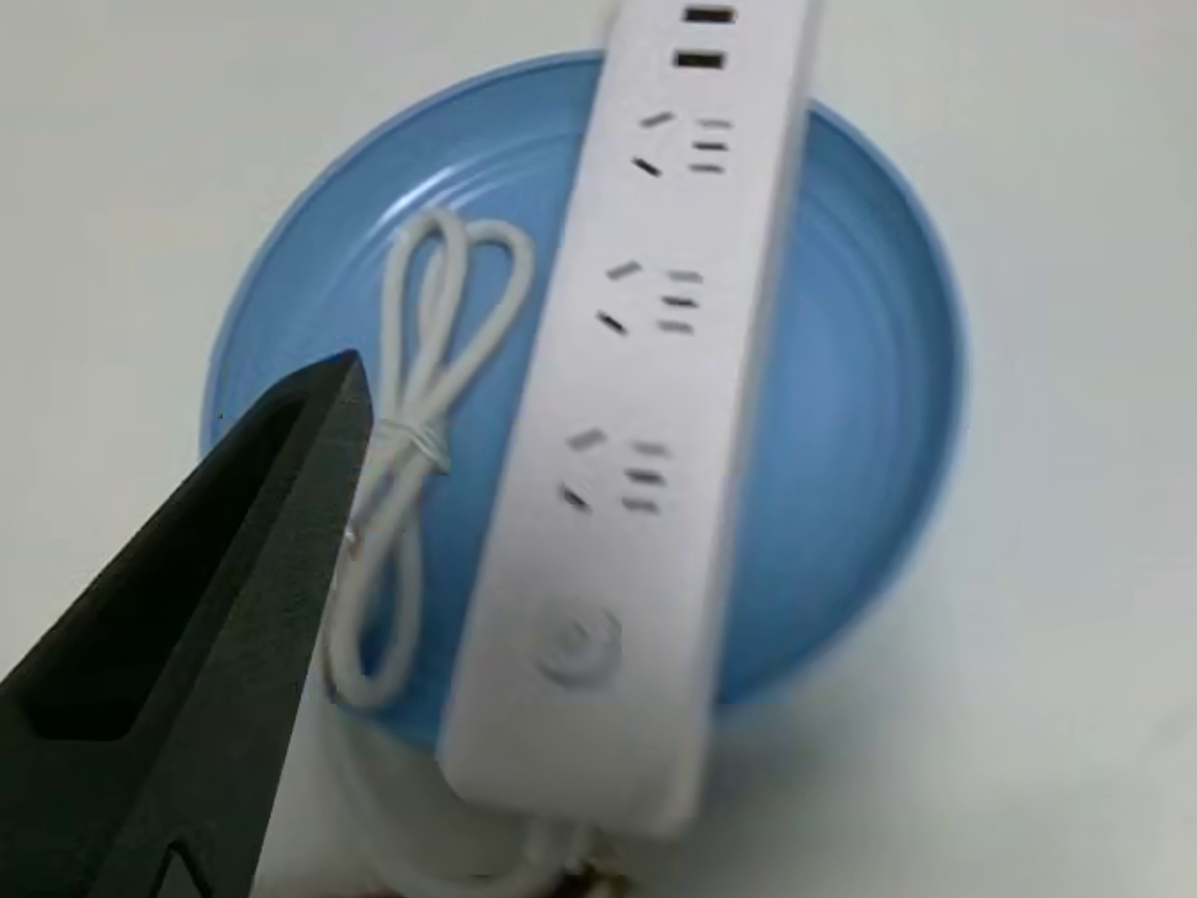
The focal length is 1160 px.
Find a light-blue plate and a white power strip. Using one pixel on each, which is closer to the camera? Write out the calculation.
Light-blue plate: at (476, 154), depth ≈ 34.8 cm
White power strip: at (595, 622), depth ≈ 23.1 cm
Comparison: 23.1 < 34.8
Closer: white power strip
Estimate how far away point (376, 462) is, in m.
0.306
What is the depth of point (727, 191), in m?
0.269
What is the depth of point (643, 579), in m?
0.235
